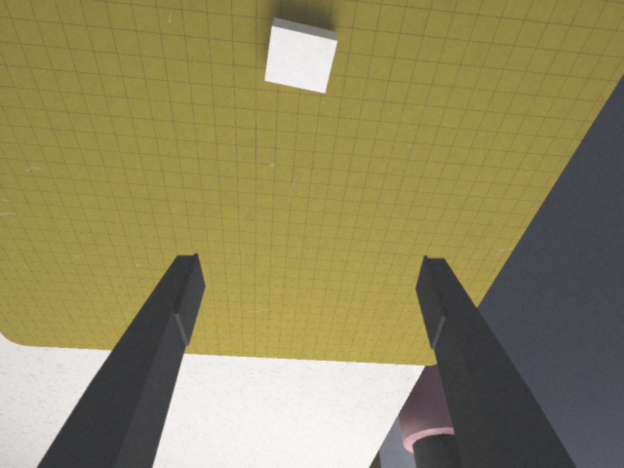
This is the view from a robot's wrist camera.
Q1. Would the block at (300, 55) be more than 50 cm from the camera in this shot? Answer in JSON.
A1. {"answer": false}

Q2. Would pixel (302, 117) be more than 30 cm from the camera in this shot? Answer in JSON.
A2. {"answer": false}

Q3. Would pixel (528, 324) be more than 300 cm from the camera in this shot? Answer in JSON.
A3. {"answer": false}

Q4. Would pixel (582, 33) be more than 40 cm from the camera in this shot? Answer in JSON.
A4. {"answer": false}

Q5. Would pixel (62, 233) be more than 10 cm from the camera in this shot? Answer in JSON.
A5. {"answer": true}

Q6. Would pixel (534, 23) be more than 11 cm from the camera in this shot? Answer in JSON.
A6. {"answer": true}

